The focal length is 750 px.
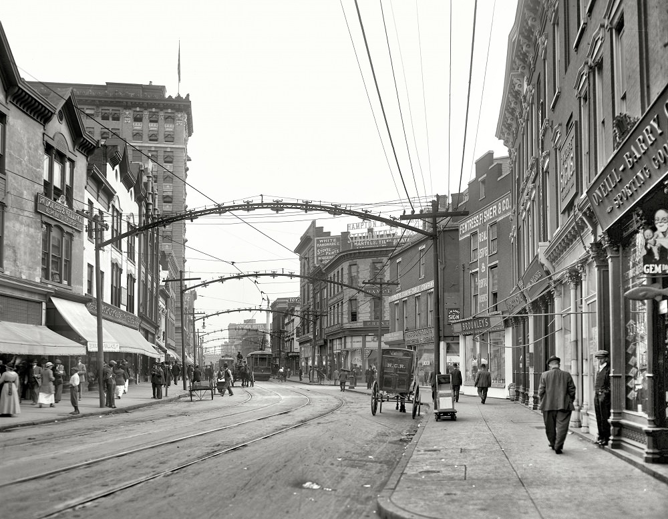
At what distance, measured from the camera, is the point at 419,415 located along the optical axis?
2470cm

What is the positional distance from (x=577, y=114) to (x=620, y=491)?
10385 mm

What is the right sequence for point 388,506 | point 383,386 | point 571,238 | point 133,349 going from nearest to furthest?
1. point 388,506
2. point 571,238
3. point 383,386
4. point 133,349

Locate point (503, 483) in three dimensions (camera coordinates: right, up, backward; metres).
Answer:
(2.21, -2.92, -9.80)

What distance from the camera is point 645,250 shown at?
11289mm

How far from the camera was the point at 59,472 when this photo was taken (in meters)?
10.7

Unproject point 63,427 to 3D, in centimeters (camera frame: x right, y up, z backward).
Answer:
(-686, -427, -1906)

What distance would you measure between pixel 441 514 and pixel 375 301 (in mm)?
61444

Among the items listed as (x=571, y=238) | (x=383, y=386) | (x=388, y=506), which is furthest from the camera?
(x=383, y=386)

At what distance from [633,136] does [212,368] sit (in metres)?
41.5

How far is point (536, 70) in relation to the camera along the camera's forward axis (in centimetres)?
2425

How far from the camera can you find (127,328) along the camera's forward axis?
4388 centimetres

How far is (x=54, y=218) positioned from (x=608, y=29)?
23.2 m

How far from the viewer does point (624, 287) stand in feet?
41.2

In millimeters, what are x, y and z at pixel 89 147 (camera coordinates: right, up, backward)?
(-11259, 5130, -34531)

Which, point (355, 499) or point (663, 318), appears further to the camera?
point (663, 318)

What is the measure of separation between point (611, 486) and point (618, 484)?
18 centimetres

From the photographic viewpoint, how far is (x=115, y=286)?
43062mm

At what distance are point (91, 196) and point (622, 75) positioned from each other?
28683 millimetres

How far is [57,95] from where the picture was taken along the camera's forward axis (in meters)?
31.0

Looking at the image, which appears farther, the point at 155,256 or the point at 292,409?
the point at 155,256

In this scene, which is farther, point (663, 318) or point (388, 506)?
point (663, 318)

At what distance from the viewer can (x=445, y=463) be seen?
39.0ft
